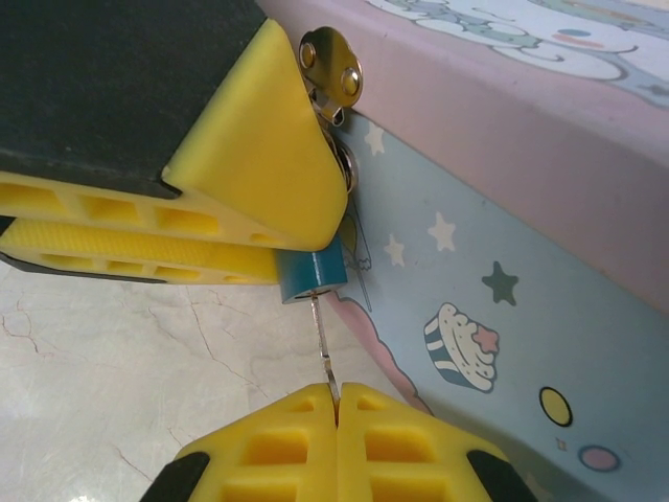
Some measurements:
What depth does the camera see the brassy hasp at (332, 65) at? about 8.4 centimeters
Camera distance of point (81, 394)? about 17.6 centimeters
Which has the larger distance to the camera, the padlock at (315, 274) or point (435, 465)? the padlock at (315, 274)
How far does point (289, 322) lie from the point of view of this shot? about 17.9 centimeters
